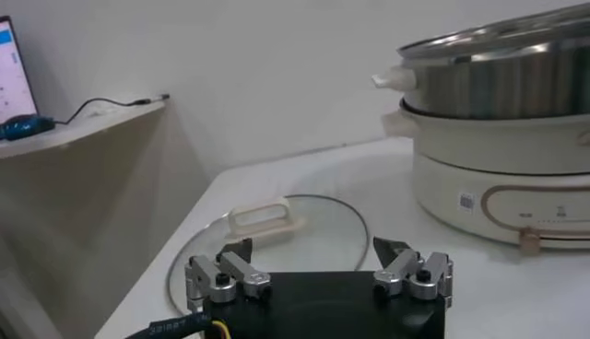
whats closer to the camera the spot at column 551, row 49 or the steamer at column 498, row 138
Tell me briefly. The spot at column 551, row 49 is nearer.
Is the spot at column 126, row 154 less than 200 cm out from the lens? Reply YES or NO. YES.
how far between the spot at column 181, row 158 and the spot at column 62, row 83
I need it in centimeters. Tell me briefly. Estimated: 34.6 cm.
